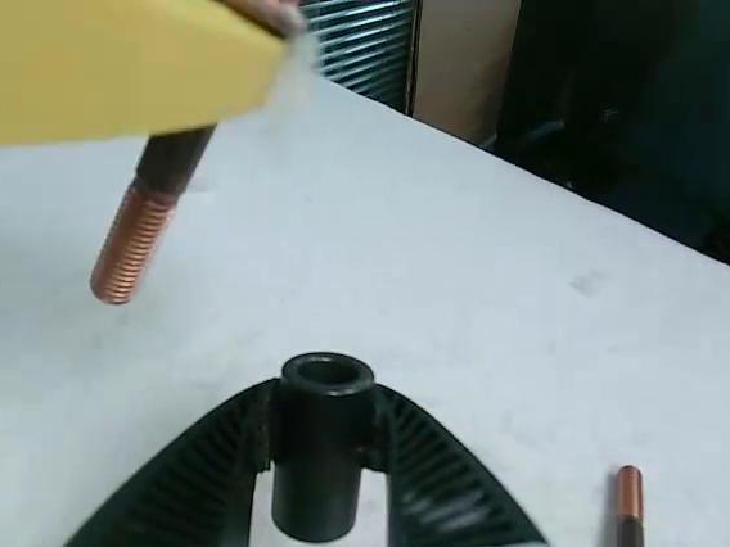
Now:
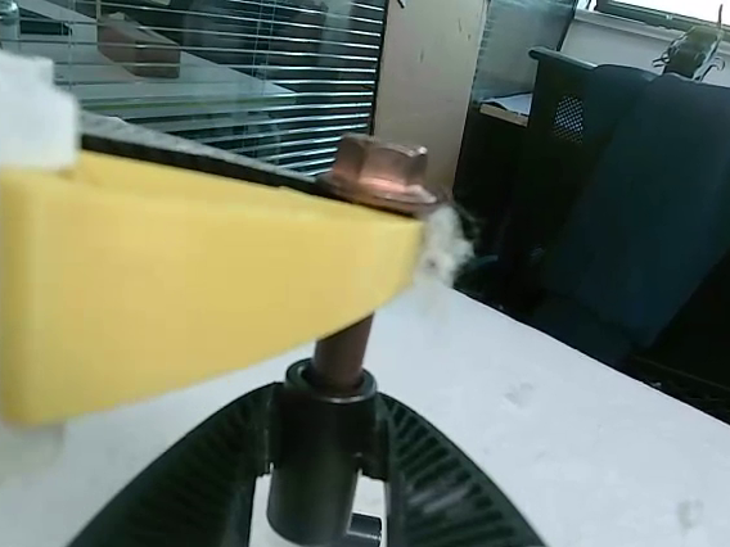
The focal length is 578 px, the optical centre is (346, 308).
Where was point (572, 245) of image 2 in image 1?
[656, 110]
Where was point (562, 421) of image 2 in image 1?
[634, 312]
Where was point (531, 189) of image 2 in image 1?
[609, 43]
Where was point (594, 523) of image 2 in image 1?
[666, 421]
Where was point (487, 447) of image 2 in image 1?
[552, 343]
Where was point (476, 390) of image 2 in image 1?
[540, 281]
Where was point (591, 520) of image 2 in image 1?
[663, 418]
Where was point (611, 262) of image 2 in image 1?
[700, 129]
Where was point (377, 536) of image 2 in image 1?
hidden
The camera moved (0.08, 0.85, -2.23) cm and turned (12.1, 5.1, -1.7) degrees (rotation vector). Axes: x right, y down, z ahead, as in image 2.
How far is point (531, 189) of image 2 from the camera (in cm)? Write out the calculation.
In image 1: (609, 43)
Lens distortion: small
Corrected for the turn = (609, 43) rotated by (-12.1, -5.1, 1.7) degrees = (539, 192)
Shift in x = 539 - 531 = 8 px, too small to triangulate
Depth ~ 59.6 cm
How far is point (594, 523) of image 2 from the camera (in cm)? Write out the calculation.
In image 1: (666, 421)
Lens distortion: small
Corrected for the turn = (666, 421) rotated by (-12.1, -5.1, 1.7) degrees = (615, 556)
Shift in y = 556 - 523 = 33 px
Pixels from centre = 556 - 308 = 248 px
Depth = (focal length * move down - pixels from centre * move ahead) / shift = (578 * 0.85 - 248 * (-2.23)) / 33 = (491.3 - (-553.04)) / 33 = 1044.34 / 33 = 31.6 cm
